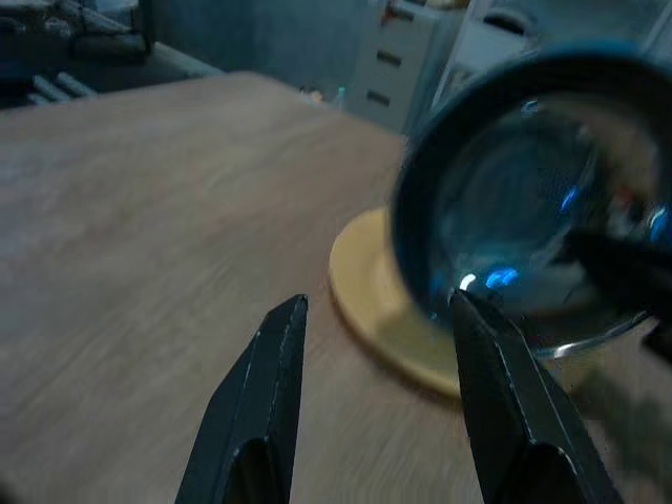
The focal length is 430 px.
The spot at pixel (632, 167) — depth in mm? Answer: Somewhere near 182 mm.
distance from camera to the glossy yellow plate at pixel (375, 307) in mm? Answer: Maybe 306 mm.
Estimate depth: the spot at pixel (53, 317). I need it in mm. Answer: Approximately 259 mm.
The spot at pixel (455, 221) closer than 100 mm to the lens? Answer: no
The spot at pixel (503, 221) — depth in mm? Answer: Estimated at 203 mm.
